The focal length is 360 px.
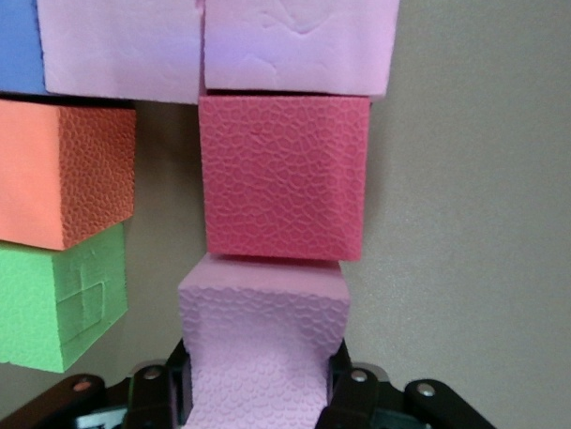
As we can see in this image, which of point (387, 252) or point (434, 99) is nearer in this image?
point (434, 99)

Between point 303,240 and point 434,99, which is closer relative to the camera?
point 303,240

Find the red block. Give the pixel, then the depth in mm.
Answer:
[283, 176], 131 mm

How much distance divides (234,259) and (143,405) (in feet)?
0.22

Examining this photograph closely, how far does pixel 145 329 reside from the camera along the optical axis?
225mm

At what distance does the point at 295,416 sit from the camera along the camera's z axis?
14.5 centimetres

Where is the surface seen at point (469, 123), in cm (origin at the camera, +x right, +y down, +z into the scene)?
(8.7, -4.3, 17.0)

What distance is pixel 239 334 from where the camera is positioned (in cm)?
13.7

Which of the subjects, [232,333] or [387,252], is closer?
[232,333]

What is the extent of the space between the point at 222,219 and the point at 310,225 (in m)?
0.03

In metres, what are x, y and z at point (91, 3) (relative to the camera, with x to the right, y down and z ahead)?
(-0.067, -0.073, 0.125)

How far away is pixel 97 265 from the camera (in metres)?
0.19

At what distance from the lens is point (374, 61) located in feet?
0.39

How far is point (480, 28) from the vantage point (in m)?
0.16

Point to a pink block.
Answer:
[262, 355]

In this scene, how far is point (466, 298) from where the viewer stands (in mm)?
192

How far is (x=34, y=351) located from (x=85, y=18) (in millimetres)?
145

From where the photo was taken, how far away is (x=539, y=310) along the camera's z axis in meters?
0.19
